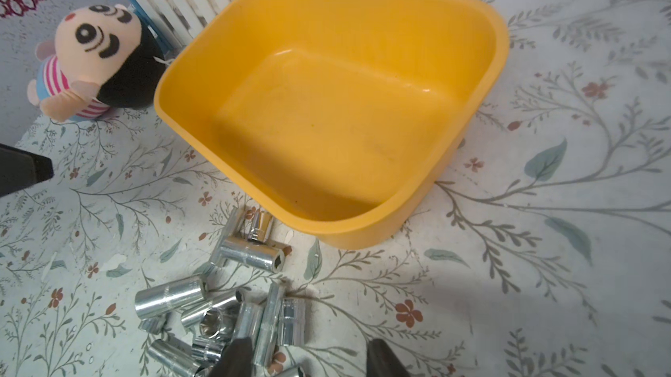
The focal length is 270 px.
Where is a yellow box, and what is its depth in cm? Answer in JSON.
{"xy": [327, 88], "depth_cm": 25.3}
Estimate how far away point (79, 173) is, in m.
0.352
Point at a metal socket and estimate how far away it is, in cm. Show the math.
Location: (168, 296)
Edges: (135, 307), (205, 286)
Apparent size = √((205 - 135)² + (307 - 286)²) = 73 px
True size ≈ 5.0 cm
Distance from the camera = focal length · true size / apparent size = 270 · 5.0 / 73 = 18.5 cm
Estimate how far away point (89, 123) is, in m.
0.402
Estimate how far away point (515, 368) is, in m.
0.133
